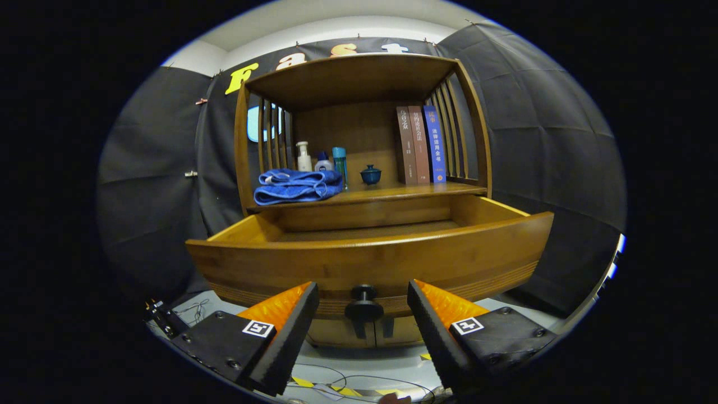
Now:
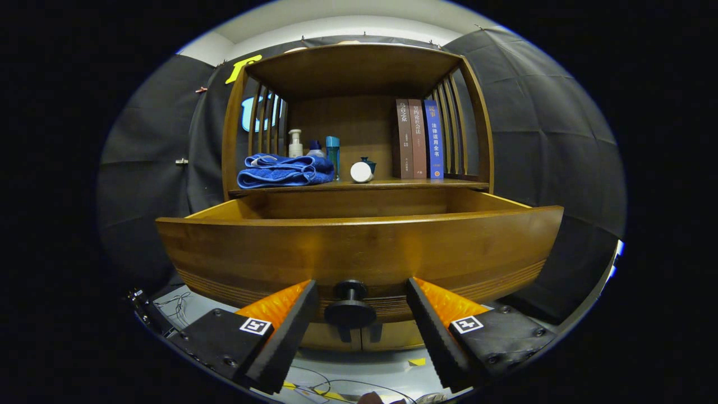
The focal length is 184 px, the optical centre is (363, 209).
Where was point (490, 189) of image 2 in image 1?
[488, 194]
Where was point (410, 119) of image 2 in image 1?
[411, 127]
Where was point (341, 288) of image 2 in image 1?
[357, 291]
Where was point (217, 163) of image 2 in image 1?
[228, 175]
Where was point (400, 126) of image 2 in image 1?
[402, 134]
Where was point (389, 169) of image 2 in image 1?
[393, 174]
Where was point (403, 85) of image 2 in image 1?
[402, 91]
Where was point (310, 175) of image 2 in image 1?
[322, 191]
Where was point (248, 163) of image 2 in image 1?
[262, 180]
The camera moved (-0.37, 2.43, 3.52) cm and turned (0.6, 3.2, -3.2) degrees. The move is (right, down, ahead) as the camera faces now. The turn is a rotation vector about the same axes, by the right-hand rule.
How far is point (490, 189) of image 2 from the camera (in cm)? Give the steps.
In image 1: (488, 194)
Lens distortion: too large to triangulate
Estimated depth: about 28.7 cm
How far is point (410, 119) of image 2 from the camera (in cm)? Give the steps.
In image 1: (411, 127)
Lens distortion: too large to triangulate
Estimated depth: about 42.8 cm
